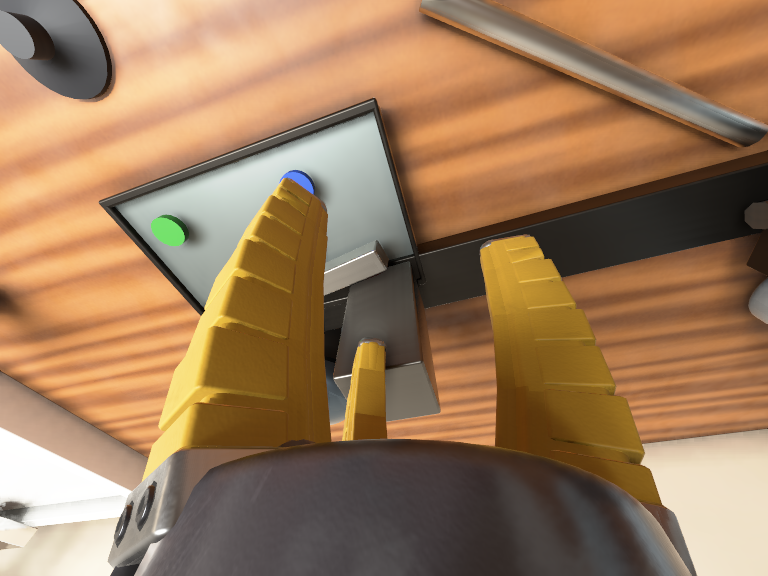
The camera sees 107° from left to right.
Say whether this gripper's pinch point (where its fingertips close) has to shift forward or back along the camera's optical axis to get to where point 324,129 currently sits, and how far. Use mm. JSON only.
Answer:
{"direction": "forward", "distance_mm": 50}

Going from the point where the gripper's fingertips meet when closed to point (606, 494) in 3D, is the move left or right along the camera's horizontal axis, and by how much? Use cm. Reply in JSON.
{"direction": "right", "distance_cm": 2.1}

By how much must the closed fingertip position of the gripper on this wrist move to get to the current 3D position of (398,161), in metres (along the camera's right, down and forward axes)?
(0.007, -0.092, 0.079)

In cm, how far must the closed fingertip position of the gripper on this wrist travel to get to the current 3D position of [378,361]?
4.3

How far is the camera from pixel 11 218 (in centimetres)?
24.5

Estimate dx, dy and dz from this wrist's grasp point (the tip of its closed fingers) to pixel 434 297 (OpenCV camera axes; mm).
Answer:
(43, 12, 129)

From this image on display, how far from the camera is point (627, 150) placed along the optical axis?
20.9 centimetres

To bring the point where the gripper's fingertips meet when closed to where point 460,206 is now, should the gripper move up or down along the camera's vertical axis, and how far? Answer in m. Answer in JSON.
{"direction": "up", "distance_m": 0.064}

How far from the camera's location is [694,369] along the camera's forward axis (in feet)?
1.152

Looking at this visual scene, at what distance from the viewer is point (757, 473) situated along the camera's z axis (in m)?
0.394

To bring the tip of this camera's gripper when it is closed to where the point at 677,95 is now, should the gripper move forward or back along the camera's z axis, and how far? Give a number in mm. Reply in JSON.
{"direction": "forward", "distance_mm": 41}

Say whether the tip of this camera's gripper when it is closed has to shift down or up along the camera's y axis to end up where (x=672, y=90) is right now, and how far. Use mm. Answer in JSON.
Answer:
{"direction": "up", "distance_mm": 118}

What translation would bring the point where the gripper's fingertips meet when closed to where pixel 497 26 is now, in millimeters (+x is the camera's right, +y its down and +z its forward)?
(60, -143, 24)

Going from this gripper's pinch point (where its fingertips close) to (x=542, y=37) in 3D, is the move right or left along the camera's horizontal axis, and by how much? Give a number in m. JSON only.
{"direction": "right", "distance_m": 0.086}

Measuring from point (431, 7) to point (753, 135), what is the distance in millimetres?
227

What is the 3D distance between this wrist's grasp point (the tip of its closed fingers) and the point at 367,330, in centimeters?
6.2

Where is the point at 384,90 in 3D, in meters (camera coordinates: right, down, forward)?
(0.000, -0.131, 0.189)

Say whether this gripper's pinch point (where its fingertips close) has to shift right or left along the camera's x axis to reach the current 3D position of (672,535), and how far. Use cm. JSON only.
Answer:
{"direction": "right", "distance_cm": 3.8}
